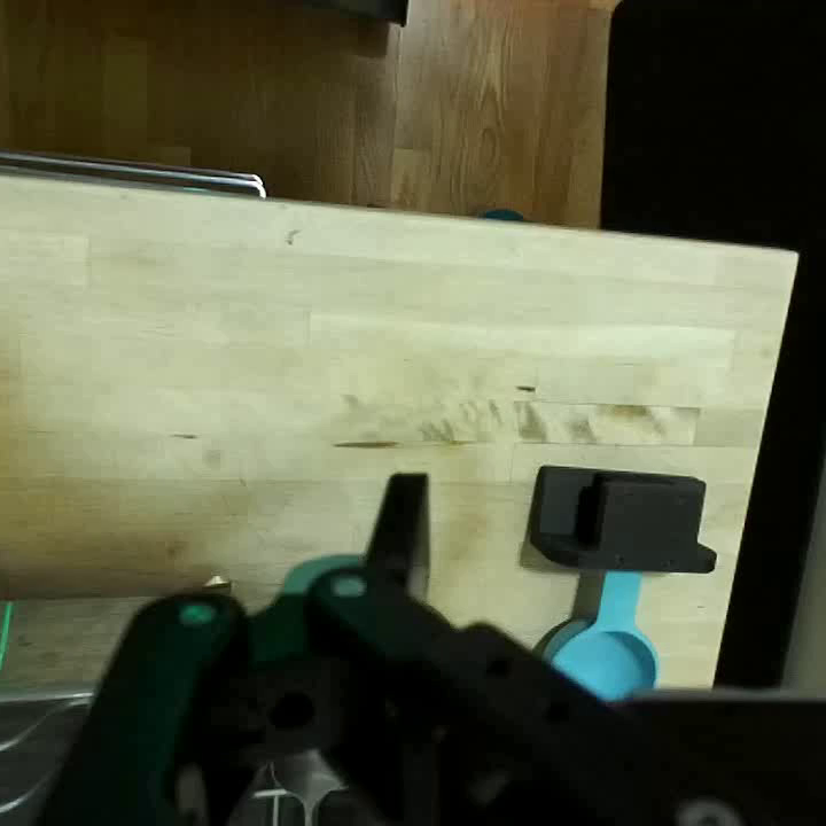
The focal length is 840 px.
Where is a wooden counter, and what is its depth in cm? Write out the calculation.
Position in the image: (154, 378)
Edges: (235, 585), (274, 201)
Span in the image = sqrt((274 - 235)**2 + (585 - 201)**2) = 386 px
True span ~ 19.8 cm
Depth = focal length * true span / span in the image = 840 * 19.8 / 386 = 43.1 cm
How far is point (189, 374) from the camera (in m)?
0.403
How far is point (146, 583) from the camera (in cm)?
42.9
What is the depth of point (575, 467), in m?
0.470
